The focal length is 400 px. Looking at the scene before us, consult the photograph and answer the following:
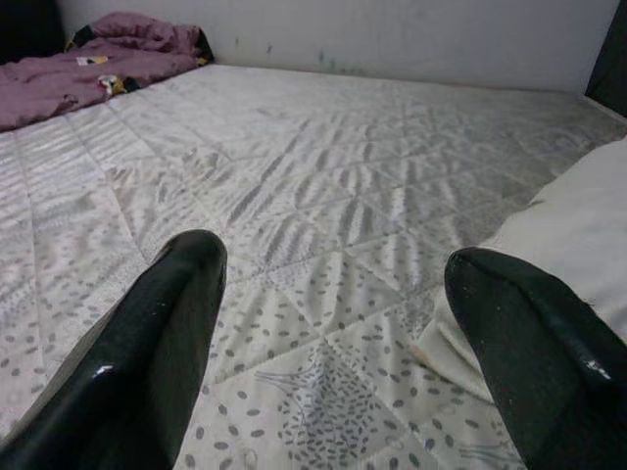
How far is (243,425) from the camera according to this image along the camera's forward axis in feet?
0.871

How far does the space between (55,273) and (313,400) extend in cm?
29.1

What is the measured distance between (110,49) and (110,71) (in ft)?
1.108

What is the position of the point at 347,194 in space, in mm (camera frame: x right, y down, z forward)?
(46, -59, 574)

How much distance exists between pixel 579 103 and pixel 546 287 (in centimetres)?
136.4

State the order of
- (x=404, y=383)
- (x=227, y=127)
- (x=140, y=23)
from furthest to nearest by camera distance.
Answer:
(x=140, y=23) > (x=227, y=127) > (x=404, y=383)

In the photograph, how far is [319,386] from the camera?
0.968ft

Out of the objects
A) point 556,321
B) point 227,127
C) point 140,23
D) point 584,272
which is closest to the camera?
point 556,321

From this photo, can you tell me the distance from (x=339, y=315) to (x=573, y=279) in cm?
18.5

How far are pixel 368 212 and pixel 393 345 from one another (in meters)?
0.232

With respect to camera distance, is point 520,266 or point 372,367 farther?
point 372,367

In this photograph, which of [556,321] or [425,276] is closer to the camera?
[556,321]

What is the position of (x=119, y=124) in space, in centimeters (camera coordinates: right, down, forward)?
(-40.2, -22.6, 81.0)

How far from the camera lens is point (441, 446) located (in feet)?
0.856

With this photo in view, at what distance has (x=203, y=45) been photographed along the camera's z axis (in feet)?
4.499

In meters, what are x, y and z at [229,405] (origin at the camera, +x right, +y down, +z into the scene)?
(-0.060, 0.120, 0.278)

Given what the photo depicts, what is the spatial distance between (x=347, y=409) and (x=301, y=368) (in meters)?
0.048

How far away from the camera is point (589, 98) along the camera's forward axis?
3.897ft

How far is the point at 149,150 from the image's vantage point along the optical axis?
69.2 centimetres

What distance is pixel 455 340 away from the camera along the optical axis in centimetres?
31.2

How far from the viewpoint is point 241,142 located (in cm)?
74.3

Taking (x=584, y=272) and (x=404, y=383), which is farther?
(x=404, y=383)

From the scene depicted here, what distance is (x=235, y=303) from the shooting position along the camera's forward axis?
36.7cm
